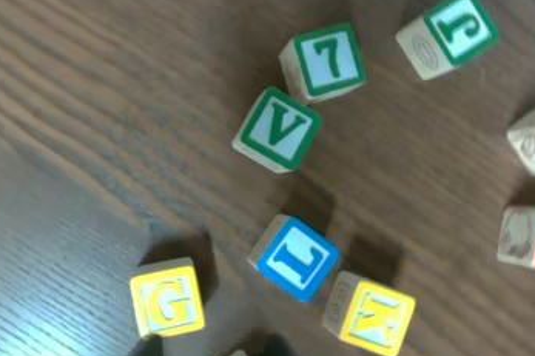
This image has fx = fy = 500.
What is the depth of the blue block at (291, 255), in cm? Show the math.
Real span ~ 3.1 cm
Edges: (272, 242), (326, 279)
Span in the image = sqrt((326 - 272)**2 + (279 - 242)**2) = 65 px
Depth = focal length * real span / span in the image = 500 * 3.1 / 65 = 23.8 cm
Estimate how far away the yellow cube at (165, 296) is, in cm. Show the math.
Real span ~ 3.3 cm
Edges: (159, 264), (174, 335)
Span in the image = sqrt((174 - 159)**2 + (335 - 264)**2) = 73 px
Depth = focal length * real span / span in the image = 500 * 3.3 / 73 = 22.6 cm
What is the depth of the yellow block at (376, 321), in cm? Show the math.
Real span ~ 3.0 cm
Edges: (366, 348), (389, 289)
Span in the image = sqrt((389 - 366)**2 + (348 - 289)**2) = 63 px
Depth = focal length * real span / span in the image = 500 * 3.0 / 63 = 23.8 cm
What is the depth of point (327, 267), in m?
0.235
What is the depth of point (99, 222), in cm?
25.8
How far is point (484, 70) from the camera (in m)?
0.273
